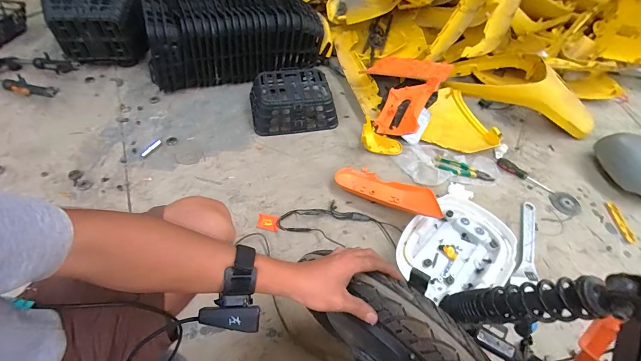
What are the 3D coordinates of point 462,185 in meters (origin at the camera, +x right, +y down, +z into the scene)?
(0.467, 0.017, 1.051)

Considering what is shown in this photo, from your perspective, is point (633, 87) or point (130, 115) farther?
point (633, 87)

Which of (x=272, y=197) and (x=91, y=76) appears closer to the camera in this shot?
(x=272, y=197)

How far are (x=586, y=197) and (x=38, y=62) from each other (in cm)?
193.5

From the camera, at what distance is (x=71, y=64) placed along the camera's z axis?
1109 mm

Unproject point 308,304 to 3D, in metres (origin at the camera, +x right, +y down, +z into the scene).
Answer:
(-0.015, 0.152, 0.390)

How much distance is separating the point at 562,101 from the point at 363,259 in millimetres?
1235

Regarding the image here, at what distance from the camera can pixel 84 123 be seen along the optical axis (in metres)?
1.071

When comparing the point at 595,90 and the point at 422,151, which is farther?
the point at 595,90

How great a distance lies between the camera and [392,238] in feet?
3.012

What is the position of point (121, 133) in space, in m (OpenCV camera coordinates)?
(-0.657, -0.155, 1.050)

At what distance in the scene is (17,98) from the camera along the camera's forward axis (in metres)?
1.077

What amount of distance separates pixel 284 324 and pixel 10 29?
5.344 ft

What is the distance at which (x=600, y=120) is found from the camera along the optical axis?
1317 millimetres

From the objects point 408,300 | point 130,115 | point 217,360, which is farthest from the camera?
point 130,115

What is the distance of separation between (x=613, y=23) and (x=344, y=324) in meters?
2.016

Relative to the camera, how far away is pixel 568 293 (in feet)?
1.145

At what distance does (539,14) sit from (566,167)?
86.8 centimetres

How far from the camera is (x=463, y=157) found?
1133 millimetres

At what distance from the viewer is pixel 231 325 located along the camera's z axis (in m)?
0.376

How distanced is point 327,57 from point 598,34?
1483 mm

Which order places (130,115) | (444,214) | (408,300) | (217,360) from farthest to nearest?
(130,115) → (444,214) → (217,360) → (408,300)

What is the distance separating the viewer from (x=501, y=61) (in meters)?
1.329
